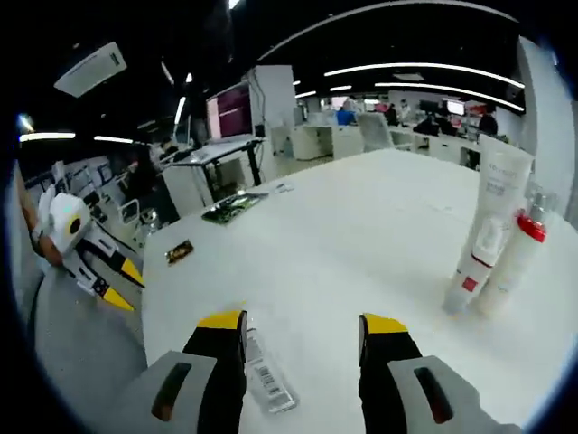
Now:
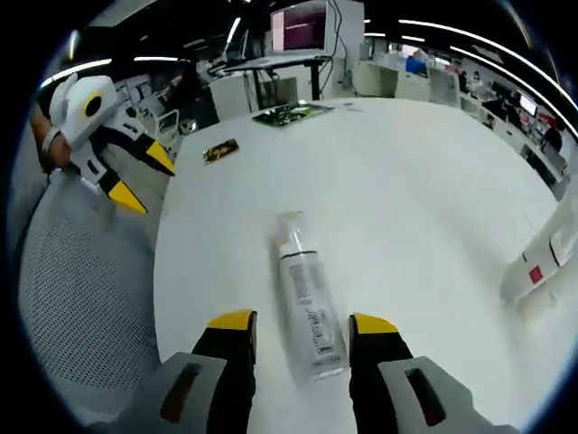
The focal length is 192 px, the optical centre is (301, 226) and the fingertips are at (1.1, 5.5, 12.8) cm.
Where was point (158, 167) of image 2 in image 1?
[131, 280]
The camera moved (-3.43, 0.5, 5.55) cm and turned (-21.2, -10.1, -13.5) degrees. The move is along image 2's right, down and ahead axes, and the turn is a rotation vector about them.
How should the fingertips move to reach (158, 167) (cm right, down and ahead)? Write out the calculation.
Match in image 1: (131, 280)
Lens distortion: too large to triangulate
Estimated depth ≈ 16.4 cm
Right of the camera ≈ -16.1 cm
Down from the camera ≈ -6.7 cm
Offset = (right, down, depth) - fingertips = (-16.1, -6.7, 16.4) - (1.1, 5.5, 12.8) = (-17.2, -12.2, 3.6) cm
If I closed now, would that point be between the fingertips? no
